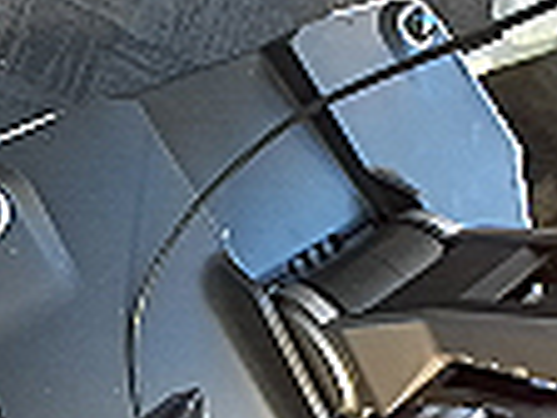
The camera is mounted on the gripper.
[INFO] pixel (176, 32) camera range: 77.5 centimetres
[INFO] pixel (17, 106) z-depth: 64.8 centimetres
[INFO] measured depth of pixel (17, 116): 64.4 centimetres
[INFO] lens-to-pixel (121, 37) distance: 73.2 centimetres
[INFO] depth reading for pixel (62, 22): 69.4 centimetres
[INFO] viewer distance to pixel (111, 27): 72.7 centimetres
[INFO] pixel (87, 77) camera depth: 69.9 centimetres
